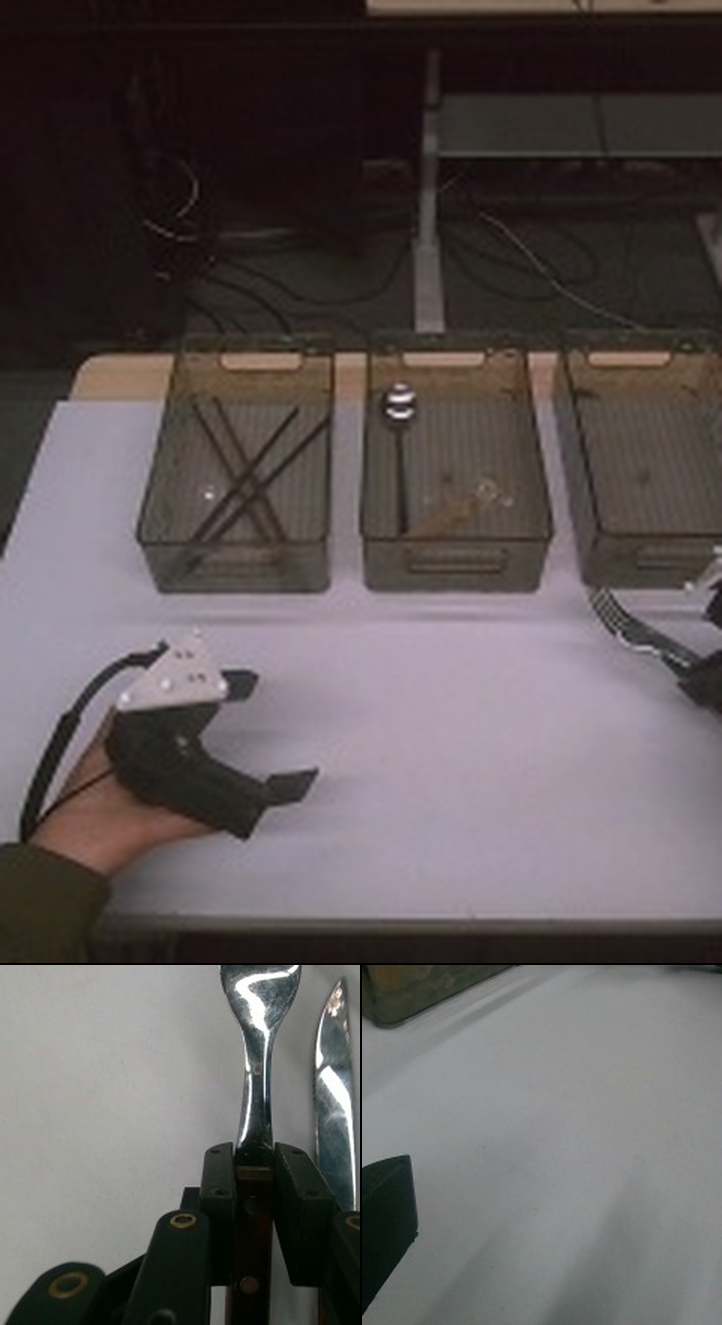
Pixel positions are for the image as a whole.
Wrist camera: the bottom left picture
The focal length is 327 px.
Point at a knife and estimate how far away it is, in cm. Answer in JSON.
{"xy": [334, 1107], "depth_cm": 12.2}
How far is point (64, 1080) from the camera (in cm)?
13.1
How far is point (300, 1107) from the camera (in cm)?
12.4
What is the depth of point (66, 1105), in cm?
13.1
